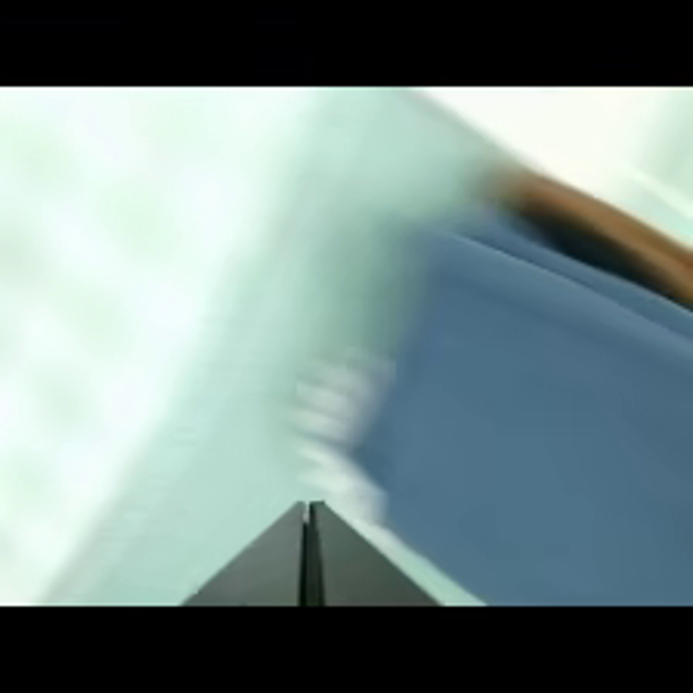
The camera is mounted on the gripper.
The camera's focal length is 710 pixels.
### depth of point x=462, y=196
~16.2 inches

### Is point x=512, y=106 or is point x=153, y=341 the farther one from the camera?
point x=153, y=341

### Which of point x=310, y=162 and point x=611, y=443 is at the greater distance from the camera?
point x=310, y=162

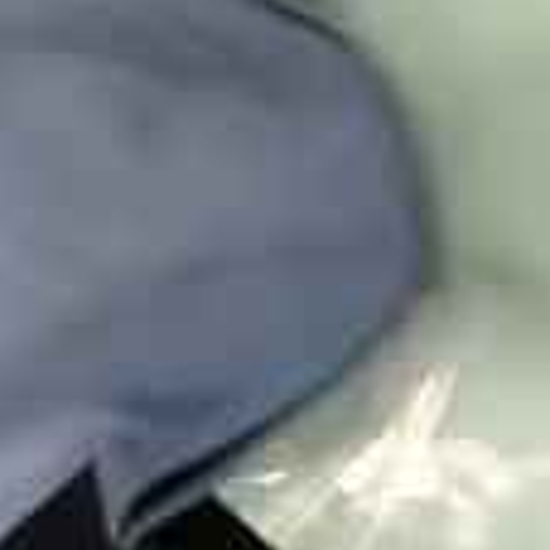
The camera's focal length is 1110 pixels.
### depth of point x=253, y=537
~6.1 inches

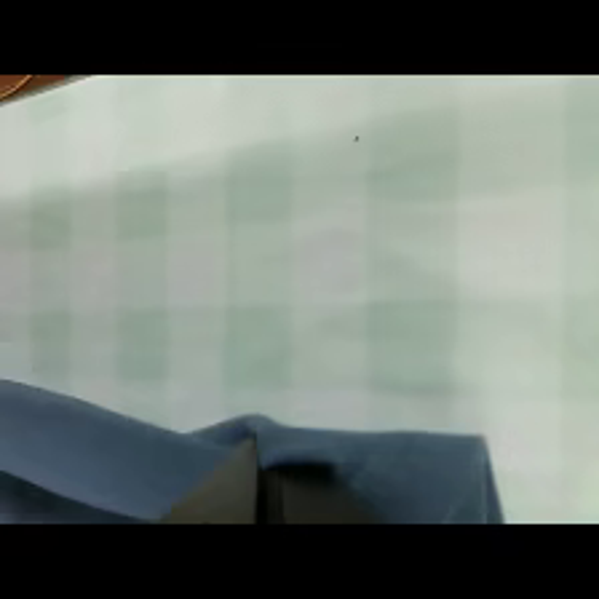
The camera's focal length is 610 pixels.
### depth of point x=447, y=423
~10.1 inches

